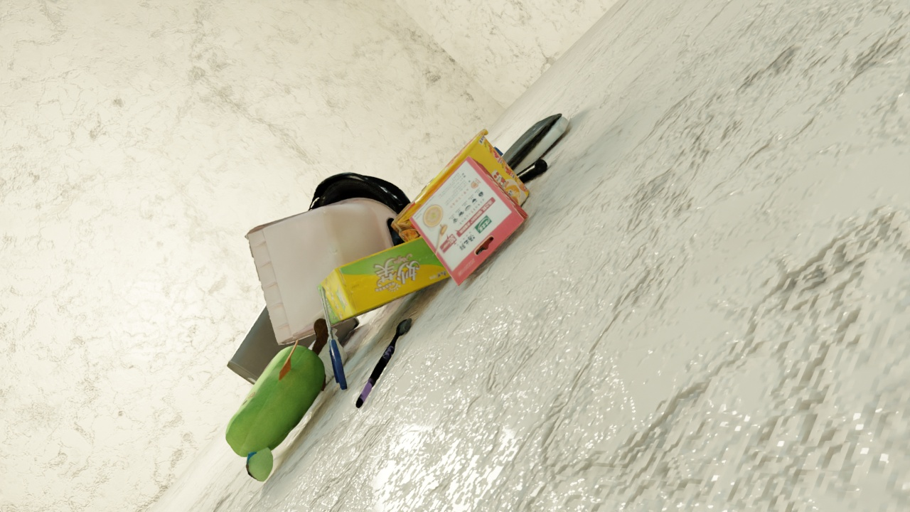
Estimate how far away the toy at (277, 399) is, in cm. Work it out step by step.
Edge pixels: (325, 320), (241, 456)
Real size across the line of sight ≈ 23.6 cm
Apparent size = √((325 - 241)² + (456 - 320)²) = 160 px
Focal length ≈ 650 px
Depth = focal length × real size / apparent size = 650 × 23.6 / 160 = 95.9 cm
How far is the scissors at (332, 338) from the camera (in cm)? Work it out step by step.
Edge pixels: (321, 285), (343, 390)
Real size across the line of sight ≈ 15.7 cm
Apparent size = √((343 - 321)² + (390 - 285)²) = 107 px
Depth = focal length × real size / apparent size = 650 × 15.7 / 107 = 95.4 cm
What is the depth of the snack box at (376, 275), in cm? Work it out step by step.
Edge pixels: (322, 301), (437, 257)
Real size across the line of sight ≈ 18.3 cm
Apparent size = √((437 - 322)² + (301 - 257)²) = 123 px
Depth = focal length × real size / apparent size = 650 × 18.3 / 123 = 96.7 cm
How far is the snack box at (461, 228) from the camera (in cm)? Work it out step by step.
Edge pixels: (431, 250), (499, 185)
Real size across the line of sight ≈ 11.6 cm
Apparent size = √((499 - 431)² + (250 - 185)²) = 94 px
Depth = focal length × real size / apparent size = 650 × 11.6 / 94 = 80.2 cm
